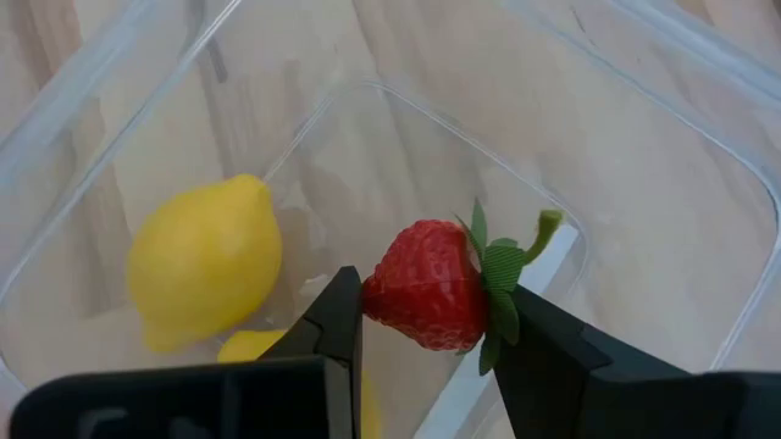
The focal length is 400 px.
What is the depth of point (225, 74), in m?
0.159
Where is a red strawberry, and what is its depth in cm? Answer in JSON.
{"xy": [428, 284], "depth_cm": 9.0}
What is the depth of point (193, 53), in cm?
16.1
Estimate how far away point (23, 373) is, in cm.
14.5
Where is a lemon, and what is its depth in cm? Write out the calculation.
Position in the image: (205, 261)
Endpoints: (184, 193), (227, 329)
Span in pixels = sqrt((227 - 184)**2 + (329 - 193)**2) = 143 px
Actual span ~ 4.3 cm
Depth = focal length * actual span / span in pixels = 400 * 4.3 / 143 = 12.0 cm
